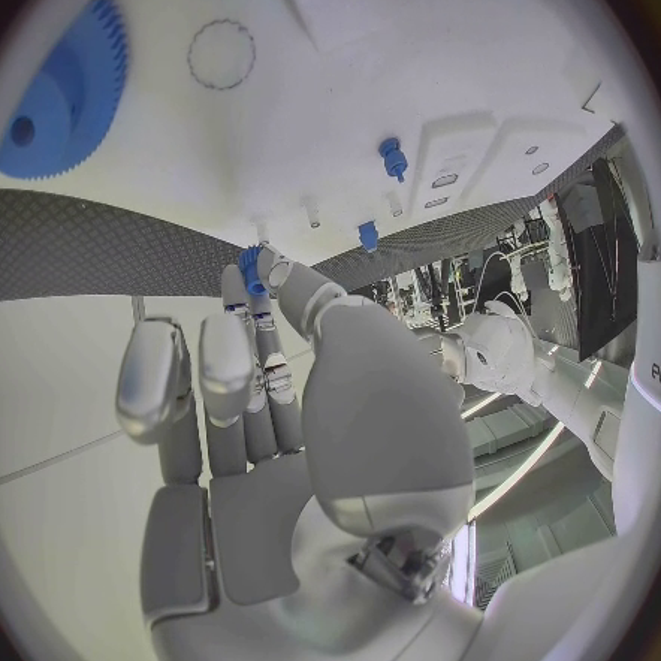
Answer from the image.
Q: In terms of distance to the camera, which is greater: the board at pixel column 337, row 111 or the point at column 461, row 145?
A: The point at column 461, row 145.
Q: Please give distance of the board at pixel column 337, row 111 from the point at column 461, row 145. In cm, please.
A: Roughly 9.3 cm.
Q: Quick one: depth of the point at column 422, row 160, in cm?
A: Roughly 11.8 cm.
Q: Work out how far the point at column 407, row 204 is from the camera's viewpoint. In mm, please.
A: Roughly 185 mm.
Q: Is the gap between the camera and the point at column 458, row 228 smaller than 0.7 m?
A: Yes.
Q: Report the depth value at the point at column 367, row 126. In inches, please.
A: Roughly 3.5 in.
